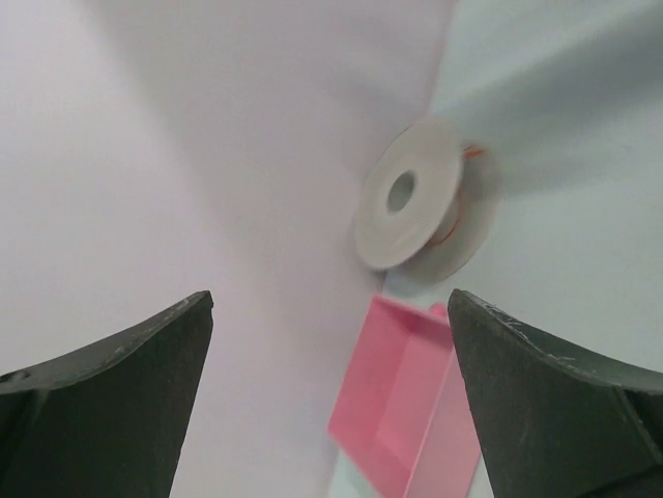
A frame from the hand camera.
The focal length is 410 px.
Please tell me the depth of pixel (x=259, y=216) as seen from the camera.
Options: 56.6 inches | 12.2 inches | 20.3 inches | 33.9 inches
Answer: 20.3 inches
From this vantage point, how far off is pixel (x=69, y=327)?
Options: 16.5 inches | 8.7 inches | 31.1 inches
Answer: 16.5 inches
Relative to pixel (x=606, y=251), how far back does pixel (x=540, y=178) sit?
Options: 5.6 inches | 3.1 inches
Answer: 3.1 inches
